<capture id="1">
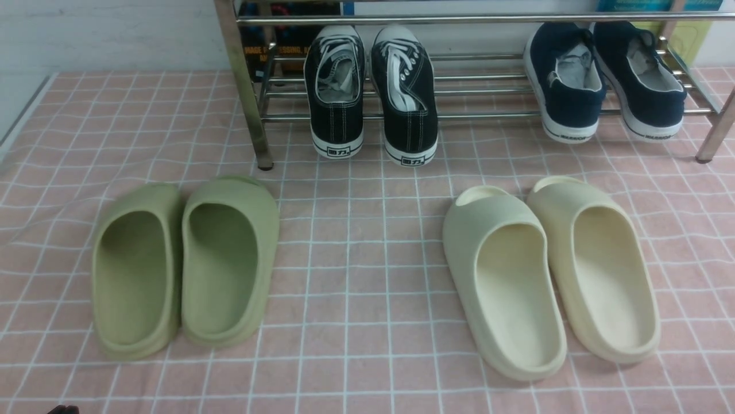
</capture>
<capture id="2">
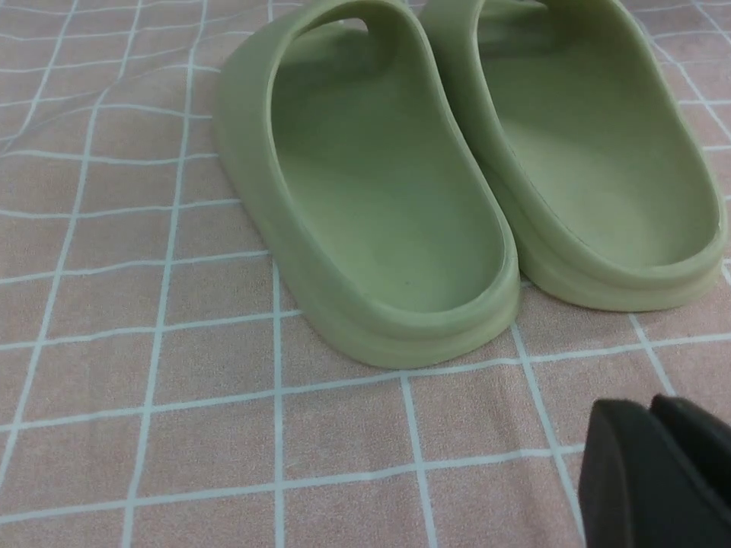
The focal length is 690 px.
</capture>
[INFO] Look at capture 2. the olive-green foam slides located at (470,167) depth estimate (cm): 30
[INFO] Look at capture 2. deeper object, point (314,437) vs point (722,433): point (314,437)
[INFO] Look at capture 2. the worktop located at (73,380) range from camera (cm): 27
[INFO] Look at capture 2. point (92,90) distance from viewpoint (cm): 42
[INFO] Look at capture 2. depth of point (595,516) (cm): 11
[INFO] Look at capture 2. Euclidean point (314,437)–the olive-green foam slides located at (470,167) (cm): 13
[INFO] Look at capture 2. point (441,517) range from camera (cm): 22
